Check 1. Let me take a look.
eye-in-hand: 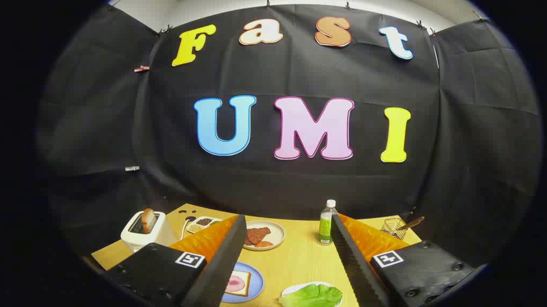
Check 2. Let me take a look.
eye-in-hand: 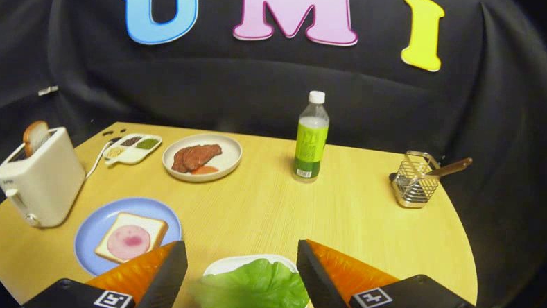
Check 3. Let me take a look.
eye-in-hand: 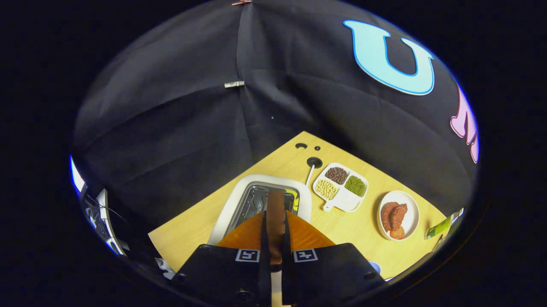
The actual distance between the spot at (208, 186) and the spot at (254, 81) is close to 76.8 cm.
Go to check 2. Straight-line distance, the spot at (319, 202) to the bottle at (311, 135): 14.9 cm.
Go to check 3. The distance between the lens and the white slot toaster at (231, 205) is 18.6 cm.
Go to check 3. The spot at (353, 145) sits 51.8 cm from the camera.
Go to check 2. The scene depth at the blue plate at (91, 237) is 27.8 cm.
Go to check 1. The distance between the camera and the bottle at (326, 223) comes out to 50.8 cm.
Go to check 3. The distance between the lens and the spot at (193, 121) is 56.3 cm.
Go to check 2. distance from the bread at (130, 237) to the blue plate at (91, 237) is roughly 9.1 cm
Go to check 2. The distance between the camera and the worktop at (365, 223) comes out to 38.3 cm.
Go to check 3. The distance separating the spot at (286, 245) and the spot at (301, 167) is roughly 38.8 cm.
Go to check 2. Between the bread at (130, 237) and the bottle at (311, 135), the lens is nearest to the bread.
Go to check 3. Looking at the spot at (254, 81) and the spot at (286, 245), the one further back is the spot at (254, 81).
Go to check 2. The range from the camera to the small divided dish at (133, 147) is 57.3 cm.
